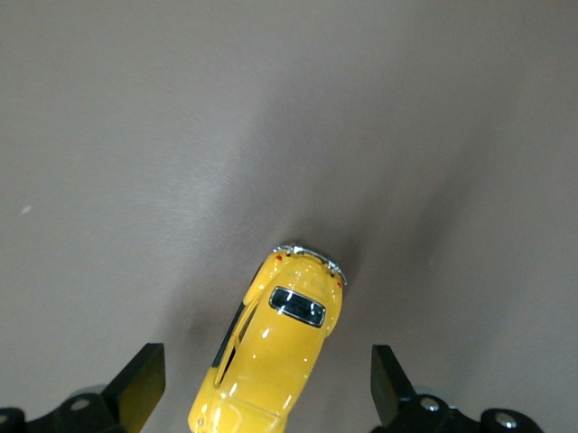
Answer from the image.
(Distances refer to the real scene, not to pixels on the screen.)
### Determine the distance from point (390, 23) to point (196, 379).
0.209 m

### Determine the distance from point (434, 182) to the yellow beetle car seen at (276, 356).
0.117 m

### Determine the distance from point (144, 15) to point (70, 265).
0.130 m

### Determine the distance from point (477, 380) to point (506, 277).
0.058 m

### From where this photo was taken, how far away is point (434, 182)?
0.182 m

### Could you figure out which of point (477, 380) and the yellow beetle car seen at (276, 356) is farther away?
point (477, 380)

